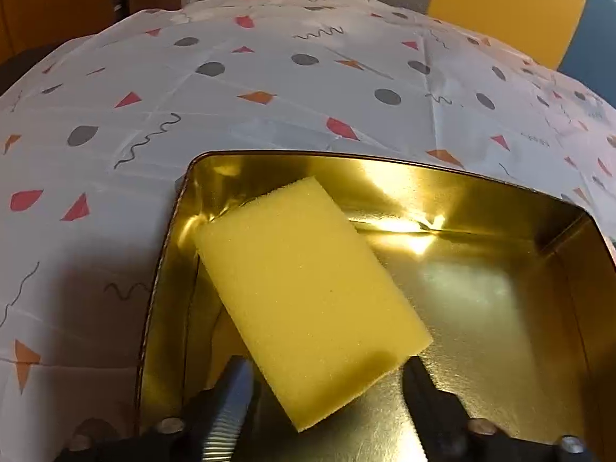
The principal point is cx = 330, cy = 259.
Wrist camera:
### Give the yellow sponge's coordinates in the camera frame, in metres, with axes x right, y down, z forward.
(-0.007, 0.008, 0.136)

